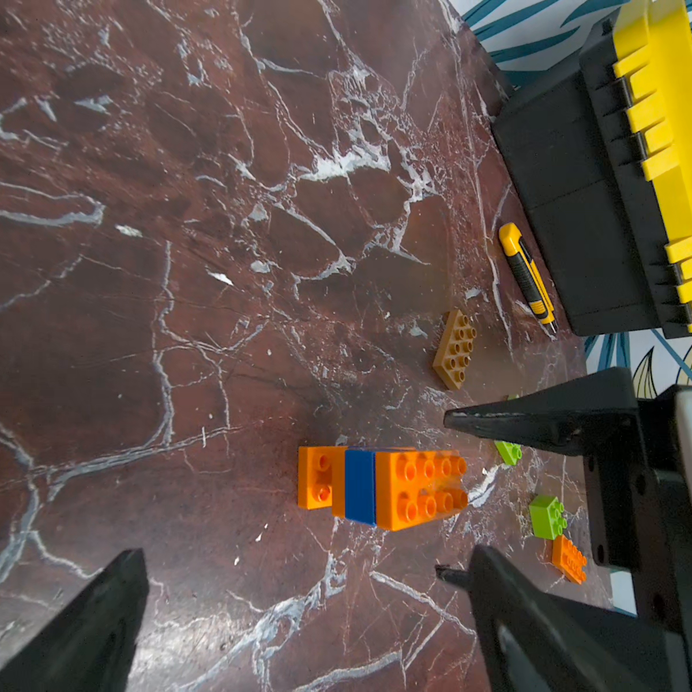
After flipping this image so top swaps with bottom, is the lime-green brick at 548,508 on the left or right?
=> right
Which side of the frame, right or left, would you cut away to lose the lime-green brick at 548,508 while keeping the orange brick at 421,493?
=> right
